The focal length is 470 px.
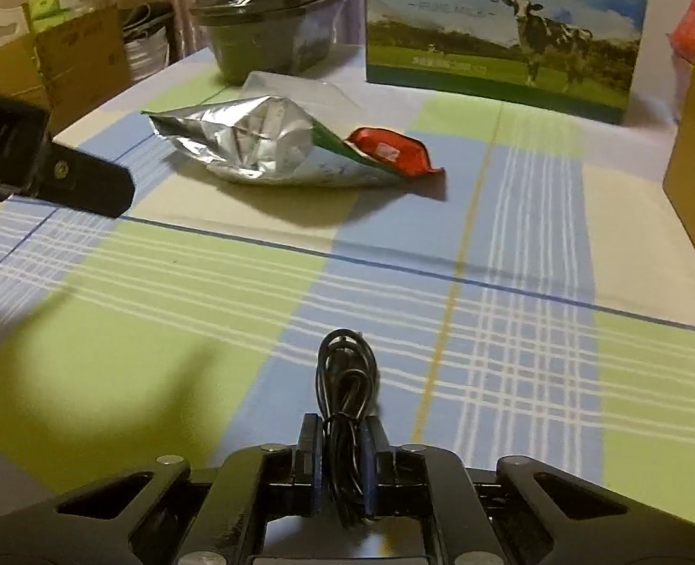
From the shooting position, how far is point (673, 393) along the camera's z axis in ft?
0.577

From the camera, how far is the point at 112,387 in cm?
18.6

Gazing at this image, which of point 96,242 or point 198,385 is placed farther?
point 96,242

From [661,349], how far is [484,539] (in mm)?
193

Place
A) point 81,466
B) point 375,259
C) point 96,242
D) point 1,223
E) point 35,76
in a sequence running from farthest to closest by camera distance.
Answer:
point 35,76 > point 1,223 > point 96,242 > point 375,259 > point 81,466

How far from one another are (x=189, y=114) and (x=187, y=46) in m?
1.344

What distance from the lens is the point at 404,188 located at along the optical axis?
30.2cm

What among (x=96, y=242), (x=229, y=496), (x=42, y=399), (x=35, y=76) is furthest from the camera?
(x=35, y=76)

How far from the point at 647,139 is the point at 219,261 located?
0.419m

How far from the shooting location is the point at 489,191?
30.0cm

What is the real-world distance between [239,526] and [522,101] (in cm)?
46.7

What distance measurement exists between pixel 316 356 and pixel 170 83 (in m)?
0.455

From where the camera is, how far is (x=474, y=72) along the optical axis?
0.426m

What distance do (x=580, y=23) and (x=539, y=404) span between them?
1.217 ft

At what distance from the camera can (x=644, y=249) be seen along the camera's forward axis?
0.836 ft

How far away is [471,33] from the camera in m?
0.401

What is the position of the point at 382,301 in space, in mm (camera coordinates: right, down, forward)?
(17, 9, 225)

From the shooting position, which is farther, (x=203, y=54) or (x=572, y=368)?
(x=203, y=54)

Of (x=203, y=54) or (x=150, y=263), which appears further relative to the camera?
(x=203, y=54)

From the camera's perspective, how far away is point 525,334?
207mm

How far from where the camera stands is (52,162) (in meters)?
0.101

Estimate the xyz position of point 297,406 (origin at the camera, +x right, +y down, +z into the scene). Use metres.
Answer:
(-0.020, 0.048, 0.180)

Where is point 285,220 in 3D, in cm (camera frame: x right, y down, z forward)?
(-3.7, -3.7, 27.8)
